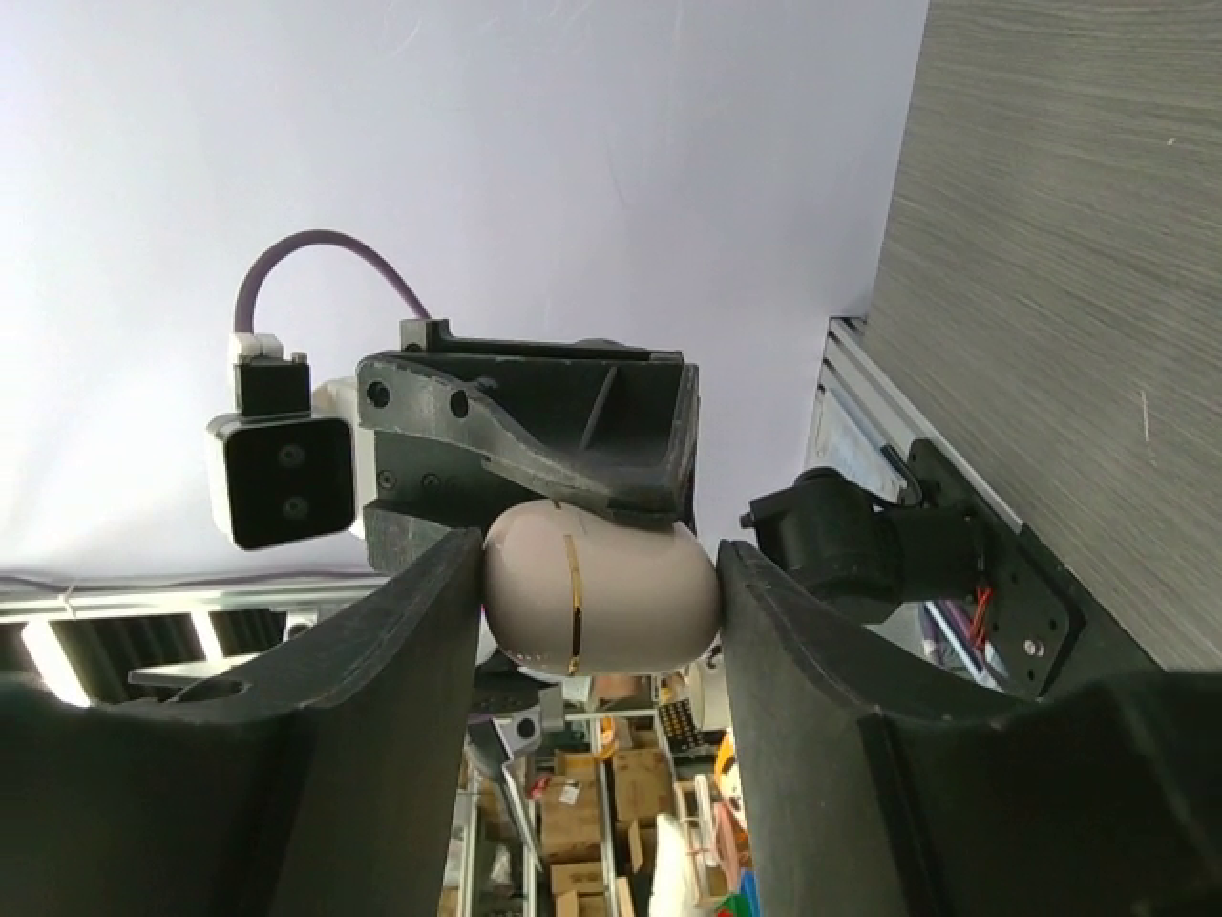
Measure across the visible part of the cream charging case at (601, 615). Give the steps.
True span ≈ 2.8 cm
Edge pixels: (601, 518), (601, 673)
Apparent span = 673 - 518 = 155 px
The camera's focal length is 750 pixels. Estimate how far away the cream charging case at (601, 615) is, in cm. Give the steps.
Depth = focal length × true span / apparent span = 750 × 2.8 / 155 = 13.5 cm
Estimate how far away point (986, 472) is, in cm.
48.7
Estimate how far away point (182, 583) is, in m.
0.811
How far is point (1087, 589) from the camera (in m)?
0.399
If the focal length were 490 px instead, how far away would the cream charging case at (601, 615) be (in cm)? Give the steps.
Depth = focal length × true span / apparent span = 490 × 2.8 / 155 = 8.9 cm
